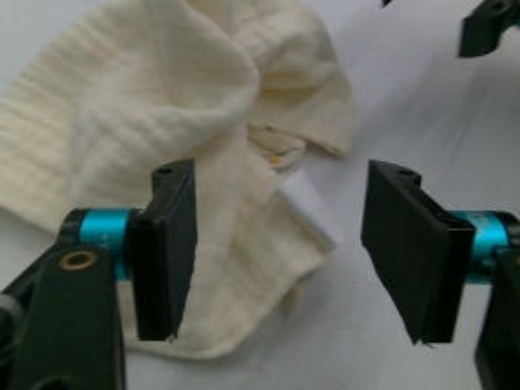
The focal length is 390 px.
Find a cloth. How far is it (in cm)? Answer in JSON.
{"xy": [192, 73], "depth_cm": 15.0}
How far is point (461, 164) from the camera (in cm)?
21.0
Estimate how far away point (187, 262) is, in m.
0.09
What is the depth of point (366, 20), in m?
0.30
